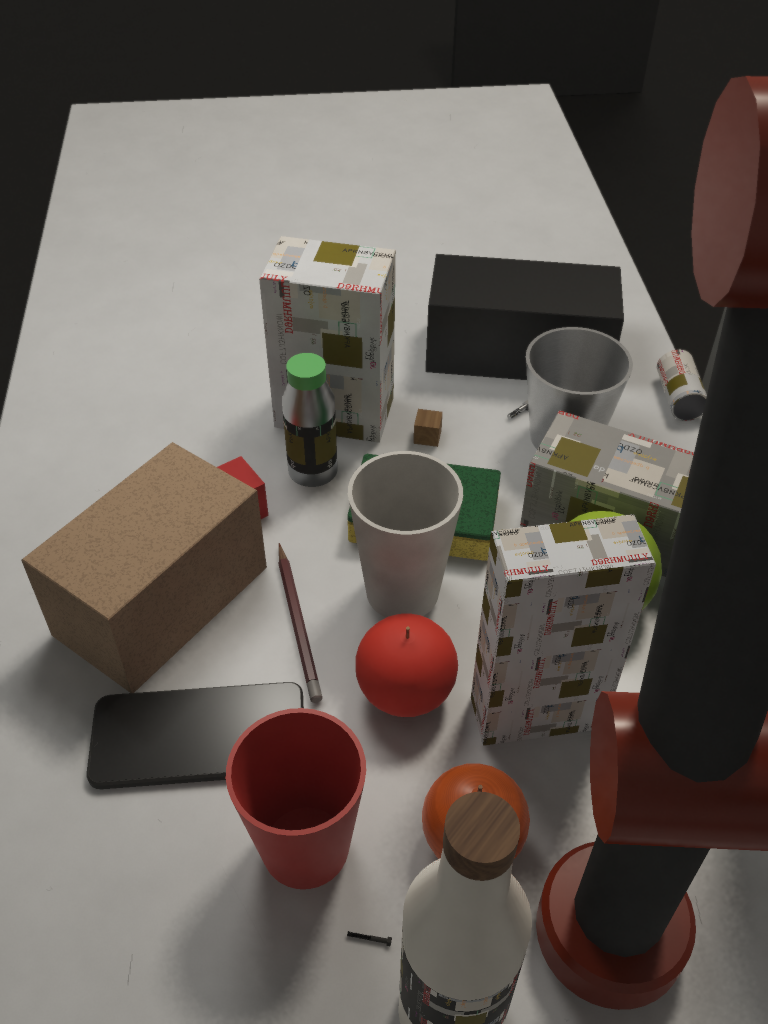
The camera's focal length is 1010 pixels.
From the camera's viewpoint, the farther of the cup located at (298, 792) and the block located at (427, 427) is the block.
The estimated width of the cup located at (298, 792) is 0.07 m.
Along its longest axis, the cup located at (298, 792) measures 0.11 m.
